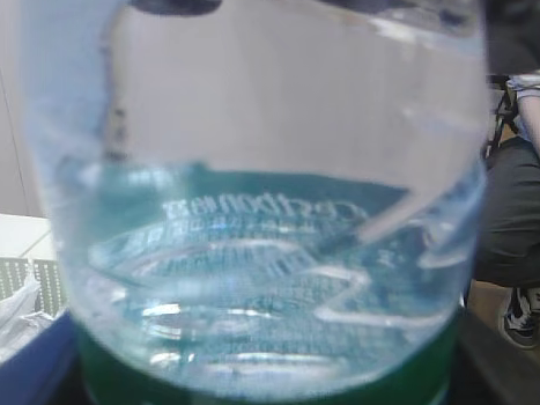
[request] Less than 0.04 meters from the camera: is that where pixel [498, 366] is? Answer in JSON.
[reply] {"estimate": false}
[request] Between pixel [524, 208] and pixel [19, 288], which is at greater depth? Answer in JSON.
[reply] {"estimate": "pixel [524, 208]"}
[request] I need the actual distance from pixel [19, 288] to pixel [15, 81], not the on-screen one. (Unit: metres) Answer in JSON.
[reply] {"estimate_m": 1.10}
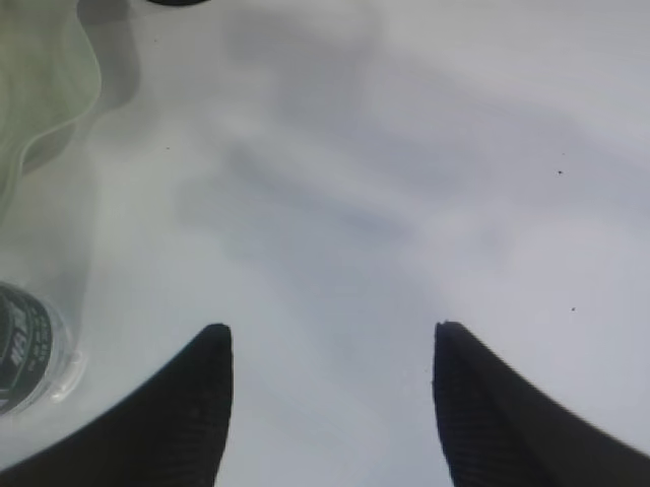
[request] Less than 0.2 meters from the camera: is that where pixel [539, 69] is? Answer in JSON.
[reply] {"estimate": false}
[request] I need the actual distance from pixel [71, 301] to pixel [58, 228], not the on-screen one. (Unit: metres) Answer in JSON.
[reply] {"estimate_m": 0.04}
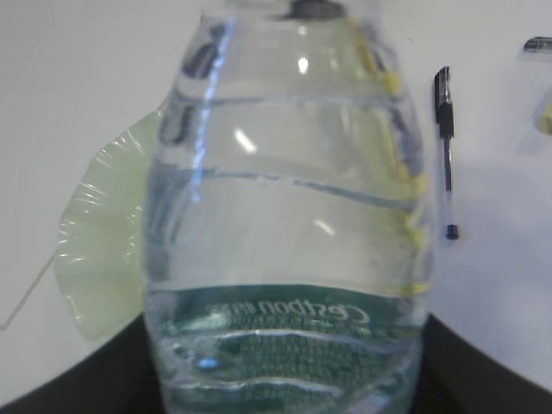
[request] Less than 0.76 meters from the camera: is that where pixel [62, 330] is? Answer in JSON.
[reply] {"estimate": true}
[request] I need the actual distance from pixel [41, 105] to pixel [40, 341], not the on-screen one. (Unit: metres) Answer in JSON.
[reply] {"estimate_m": 0.33}
